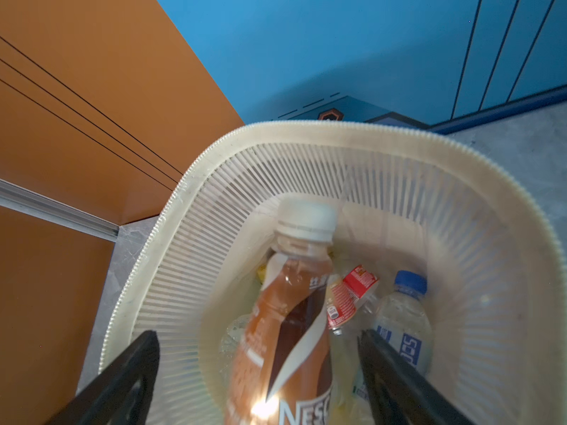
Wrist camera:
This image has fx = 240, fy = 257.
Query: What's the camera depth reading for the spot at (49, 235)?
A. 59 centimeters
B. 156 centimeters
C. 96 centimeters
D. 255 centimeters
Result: A
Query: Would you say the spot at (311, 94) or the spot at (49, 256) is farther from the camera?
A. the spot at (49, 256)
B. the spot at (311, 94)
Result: A
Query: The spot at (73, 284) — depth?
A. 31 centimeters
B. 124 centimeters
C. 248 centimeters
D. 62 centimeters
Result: D
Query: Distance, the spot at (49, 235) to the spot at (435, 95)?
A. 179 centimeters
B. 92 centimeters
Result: B
